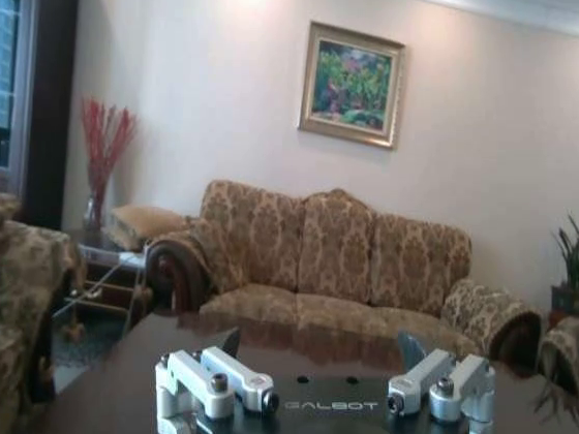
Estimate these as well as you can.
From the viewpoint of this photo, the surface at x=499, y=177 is 2.787 metres away.
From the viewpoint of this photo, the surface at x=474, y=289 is 2.215 metres away.
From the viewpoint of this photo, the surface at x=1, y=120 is 2.365 metres away.
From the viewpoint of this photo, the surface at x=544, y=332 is 1.855 metres away.
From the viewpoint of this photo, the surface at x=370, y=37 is 2.719 metres away.
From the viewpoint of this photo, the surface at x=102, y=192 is 2.579 metres away.
